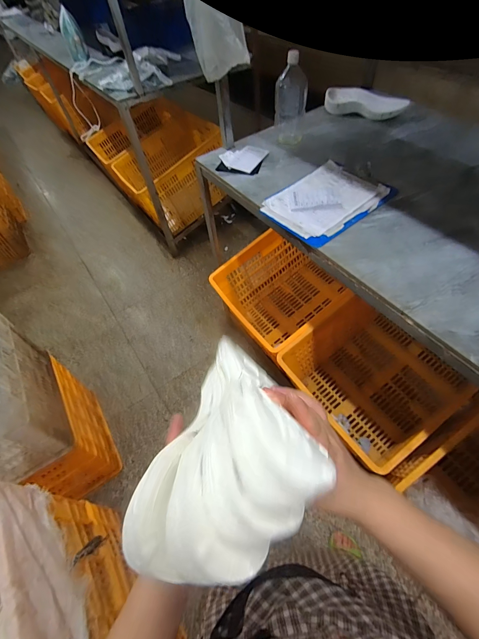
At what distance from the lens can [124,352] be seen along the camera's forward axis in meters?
1.679

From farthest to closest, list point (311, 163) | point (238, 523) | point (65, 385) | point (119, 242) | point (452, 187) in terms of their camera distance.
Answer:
point (119, 242) → point (65, 385) → point (311, 163) → point (452, 187) → point (238, 523)

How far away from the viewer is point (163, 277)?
2.051 m

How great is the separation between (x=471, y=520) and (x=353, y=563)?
0.735 m

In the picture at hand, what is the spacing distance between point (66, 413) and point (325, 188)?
1.132 meters

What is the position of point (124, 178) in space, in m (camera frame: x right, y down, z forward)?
(-0.799, -0.976, 2.077)

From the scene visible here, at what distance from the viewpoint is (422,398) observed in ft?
4.024

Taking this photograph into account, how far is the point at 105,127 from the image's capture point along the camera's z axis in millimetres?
2263

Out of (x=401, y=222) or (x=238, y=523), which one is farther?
(x=401, y=222)

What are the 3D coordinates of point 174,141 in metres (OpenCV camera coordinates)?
(-0.474, -1.292, 2.180)

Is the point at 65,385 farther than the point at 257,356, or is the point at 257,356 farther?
the point at 257,356

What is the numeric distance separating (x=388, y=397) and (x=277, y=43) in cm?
189.2

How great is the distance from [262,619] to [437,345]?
0.490 metres

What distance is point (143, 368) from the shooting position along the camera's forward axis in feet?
5.315

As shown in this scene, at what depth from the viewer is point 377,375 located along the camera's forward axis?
4.320ft

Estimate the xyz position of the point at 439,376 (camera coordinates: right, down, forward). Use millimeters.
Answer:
(808, 230, 1214)

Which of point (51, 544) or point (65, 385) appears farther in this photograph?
point (65, 385)

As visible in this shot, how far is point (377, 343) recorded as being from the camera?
4.543ft

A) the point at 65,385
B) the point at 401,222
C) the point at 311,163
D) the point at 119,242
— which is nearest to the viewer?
the point at 401,222

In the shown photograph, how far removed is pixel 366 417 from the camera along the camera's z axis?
124.5 centimetres

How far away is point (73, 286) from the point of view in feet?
6.818

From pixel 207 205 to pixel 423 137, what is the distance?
0.741 meters

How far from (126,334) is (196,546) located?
171.7 centimetres
